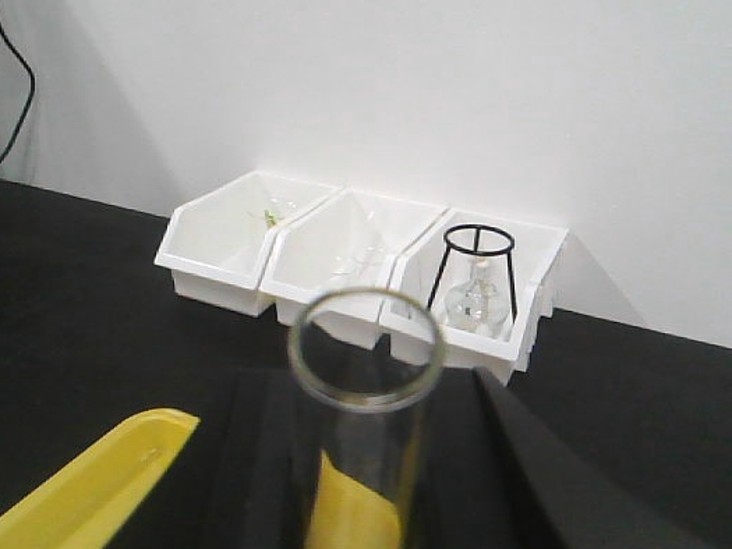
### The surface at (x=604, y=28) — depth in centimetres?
approximately 77 centimeters

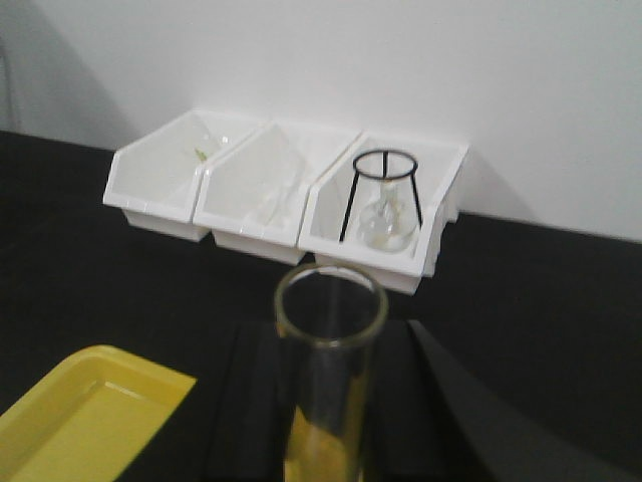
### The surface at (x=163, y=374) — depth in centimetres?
approximately 48 centimeters

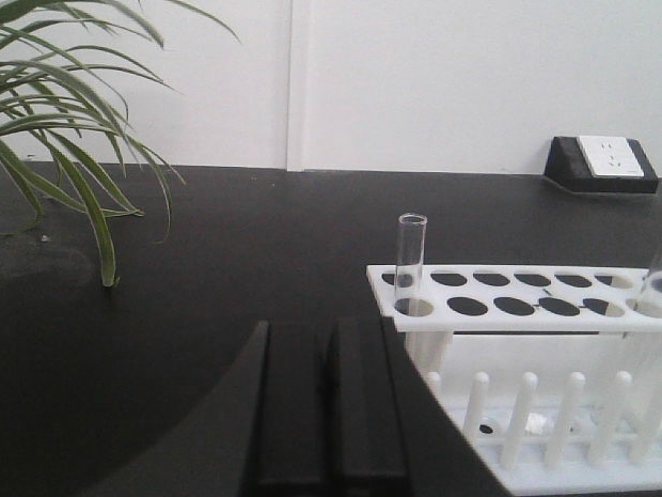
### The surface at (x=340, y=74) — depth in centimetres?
approximately 80 centimeters

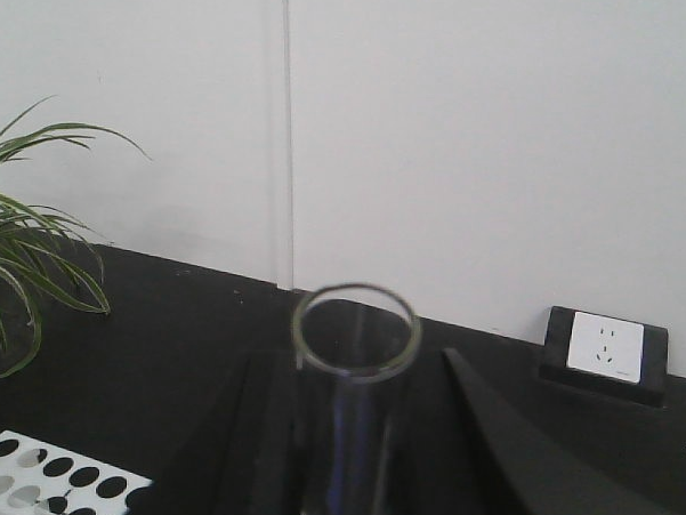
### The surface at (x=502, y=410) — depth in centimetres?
approximately 9 centimeters

